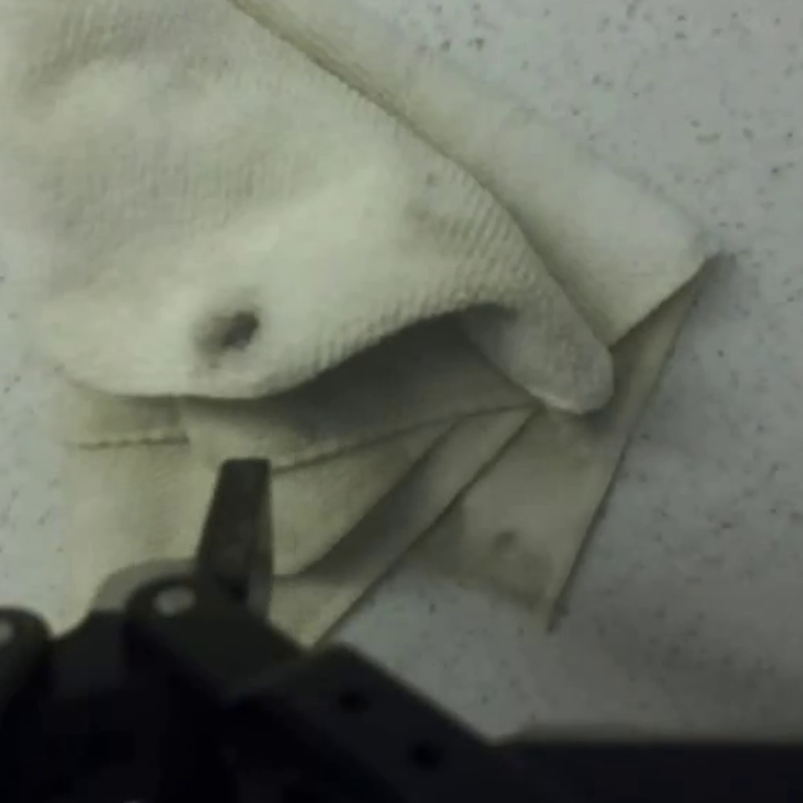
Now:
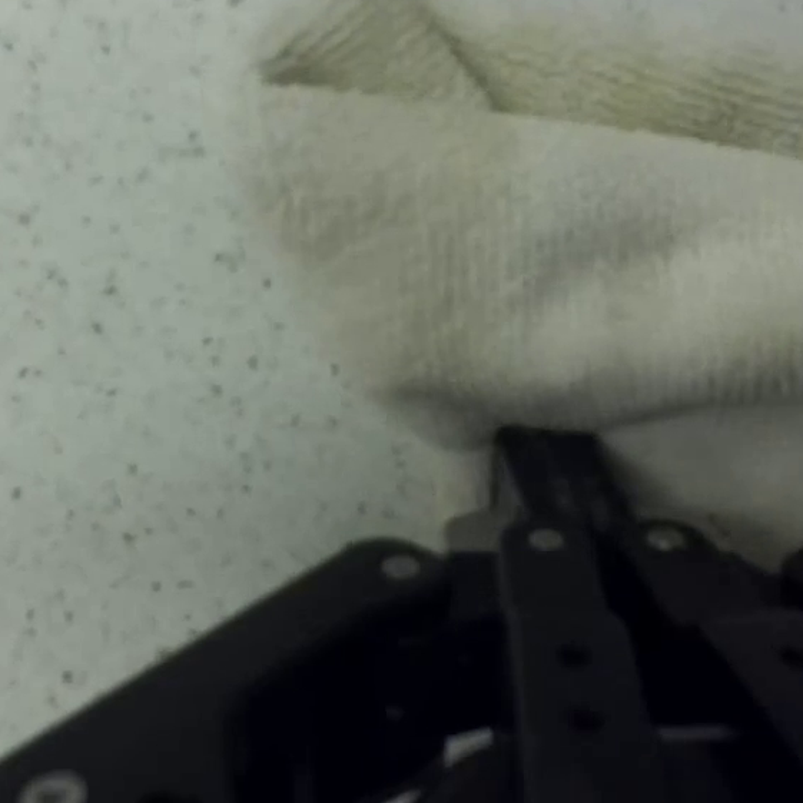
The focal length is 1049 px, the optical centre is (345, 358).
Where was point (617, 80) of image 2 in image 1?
[253, 16]
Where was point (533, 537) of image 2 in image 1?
on the gripper
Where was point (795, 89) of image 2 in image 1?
[367, 68]
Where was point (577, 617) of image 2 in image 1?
on the gripper
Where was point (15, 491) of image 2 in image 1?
out of view
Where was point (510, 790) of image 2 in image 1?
on the gripper
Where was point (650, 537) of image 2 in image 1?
on the gripper
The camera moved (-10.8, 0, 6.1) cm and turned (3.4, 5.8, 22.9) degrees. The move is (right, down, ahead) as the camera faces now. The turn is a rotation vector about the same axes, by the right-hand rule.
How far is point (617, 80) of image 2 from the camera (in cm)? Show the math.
Match in image 1: (253, 16)
Lens distortion: small
With the camera's turn undone = (253, 16) rotated by (-3.4, -5.8, -22.9) degrees = (35, 160)
Disparity in x = 35 - 617 = -582 px
Pixels from centre = 35 - 345 = -310 px
Depth = (focal length * move right - pixels from centre * move ahead) / disparity = (1049 * (-10.8) - (-310) * 6.1) / (-582) = (-11329.2 - (-1891)) / (-582) = -9438.2 / (-582) = 16.2 cm
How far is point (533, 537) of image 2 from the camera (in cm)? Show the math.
Match in image 1: it moves with the camera, so can't triangulate
Depth by eye: about 12.8 cm
